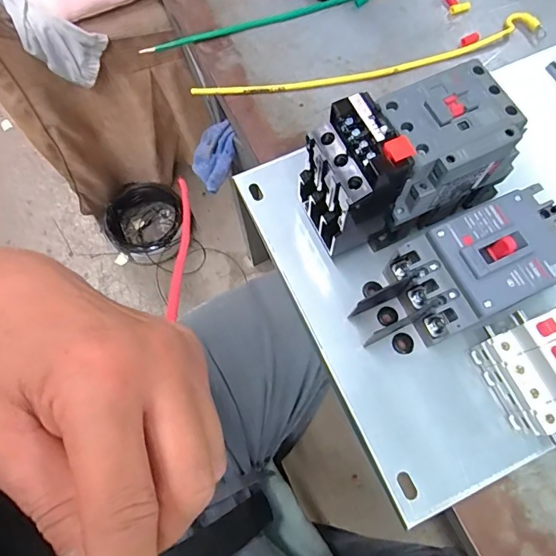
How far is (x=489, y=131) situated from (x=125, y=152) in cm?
90.0

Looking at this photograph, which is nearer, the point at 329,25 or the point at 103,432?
the point at 103,432

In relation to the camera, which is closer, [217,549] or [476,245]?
[476,245]

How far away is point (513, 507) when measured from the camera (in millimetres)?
343

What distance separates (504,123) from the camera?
0.311 meters

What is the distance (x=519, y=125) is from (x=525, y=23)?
10.91 inches

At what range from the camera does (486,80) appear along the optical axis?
0.323 metres

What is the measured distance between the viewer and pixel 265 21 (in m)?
0.504

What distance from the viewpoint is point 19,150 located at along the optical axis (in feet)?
3.940

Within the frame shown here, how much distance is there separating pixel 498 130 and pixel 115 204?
3.066ft

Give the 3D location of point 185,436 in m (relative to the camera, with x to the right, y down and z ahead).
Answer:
(-0.034, 0.057, 0.163)

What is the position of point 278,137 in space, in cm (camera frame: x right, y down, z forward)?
(0.0, -14.4, 45.2)

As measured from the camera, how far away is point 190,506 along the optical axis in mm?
160

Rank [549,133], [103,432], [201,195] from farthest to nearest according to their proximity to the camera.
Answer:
[201,195], [549,133], [103,432]

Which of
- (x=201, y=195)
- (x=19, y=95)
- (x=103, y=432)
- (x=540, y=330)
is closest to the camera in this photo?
(x=103, y=432)

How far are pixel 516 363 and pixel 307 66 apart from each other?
36.2 centimetres

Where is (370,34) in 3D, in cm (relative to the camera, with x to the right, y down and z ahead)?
(10.5, -27.6, 49.7)

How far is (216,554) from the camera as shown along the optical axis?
38.3 cm

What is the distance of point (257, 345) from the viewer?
1.678 feet

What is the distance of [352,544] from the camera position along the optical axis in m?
0.575

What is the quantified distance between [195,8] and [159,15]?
298 millimetres

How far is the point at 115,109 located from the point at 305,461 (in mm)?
836

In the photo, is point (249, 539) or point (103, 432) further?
point (249, 539)
